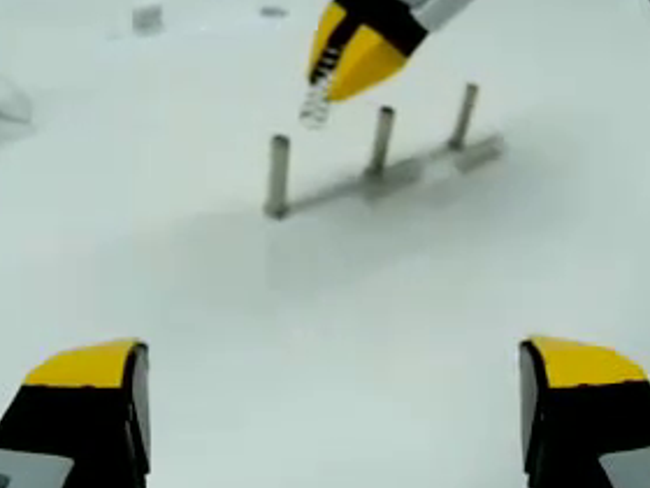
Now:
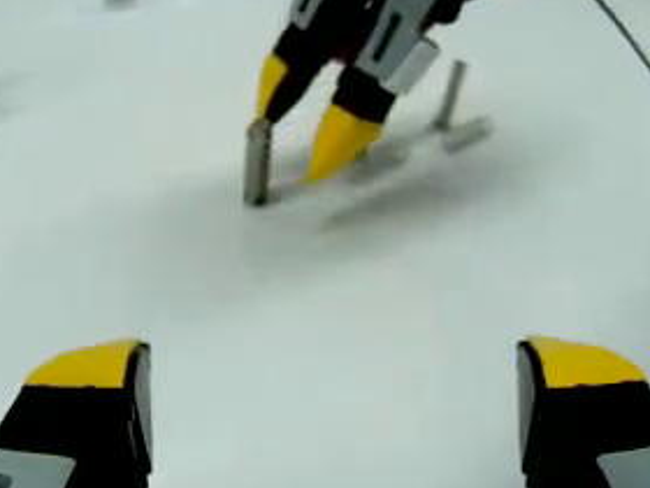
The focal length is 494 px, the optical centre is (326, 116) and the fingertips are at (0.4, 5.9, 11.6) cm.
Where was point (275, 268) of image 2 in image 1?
[291, 278]
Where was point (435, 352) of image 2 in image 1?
[443, 357]
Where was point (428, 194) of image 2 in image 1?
[442, 207]
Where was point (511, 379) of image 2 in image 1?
[514, 381]
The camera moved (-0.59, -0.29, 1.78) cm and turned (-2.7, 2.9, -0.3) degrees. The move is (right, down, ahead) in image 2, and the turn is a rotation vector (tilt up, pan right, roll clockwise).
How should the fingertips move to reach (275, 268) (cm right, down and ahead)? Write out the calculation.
Match in image 1: (291, 278)
Lens distortion: small
With the camera's turn undone = (291, 278) rotated by (2.7, -2.9, 0.3) degrees = (266, 253)
Parallax in y = 253 - 268 = -15 px
Pixels from centre = 253 - 116 = 137 px
Depth = (focal length · move down - pixels from centre · move ahead) / parallax = (494 · (-0.29) - 137 · 1.78) / (-15) = (-143.26 - 243.86) / (-15) = -387.12 / (-15) = 25.8 cm
Right of the camera ≈ -2.8 cm
Down from the camera ≈ 8.2 cm
From the fingertips = (right, down, depth) - fingertips = (-2.8, 8.2, 25.8) - (0.4, 5.9, 11.6) = (-3.2, 2.3, 14.2) cm
Between the fingers? no
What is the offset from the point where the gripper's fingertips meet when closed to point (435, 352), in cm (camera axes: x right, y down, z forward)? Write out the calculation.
Match in image 1: (443, 357)
Lens distortion: too large to triangulate
Depth by eye ≈ 22.4 cm
Right of the camera ≈ 5.5 cm
Down from the camera ≈ 11.8 cm
From the fingertips = (right, down, depth) - fingertips = (5.5, 11.8, 22.4) - (0.4, 5.9, 11.6) = (5.1, 5.9, 10.8) cm
Between the fingers? no
